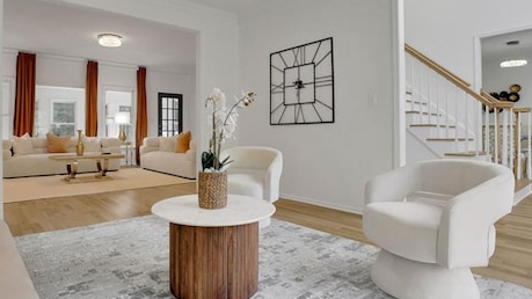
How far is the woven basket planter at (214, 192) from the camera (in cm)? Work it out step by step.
Edge pixels: (212, 171), (212, 209)
Real span ≈ 21.8 cm
Span in the image = 209 - 171 = 38 px
Focal length ≈ 330 px
Depth = focal length * real span / span in the image = 330 * 21.8 / 38 = 189.3 cm
